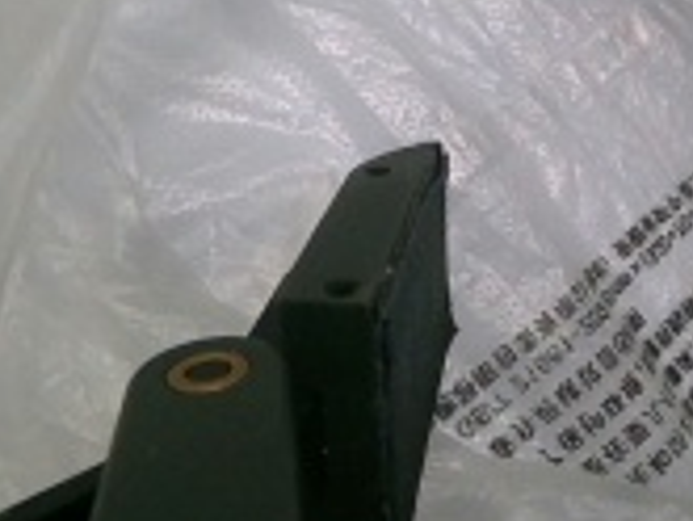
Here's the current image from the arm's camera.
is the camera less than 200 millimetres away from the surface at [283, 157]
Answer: yes
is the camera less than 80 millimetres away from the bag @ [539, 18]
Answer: no
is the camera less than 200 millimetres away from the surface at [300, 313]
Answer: yes
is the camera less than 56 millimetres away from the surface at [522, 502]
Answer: no
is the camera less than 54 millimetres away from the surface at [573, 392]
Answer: no
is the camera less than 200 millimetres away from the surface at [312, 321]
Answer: yes
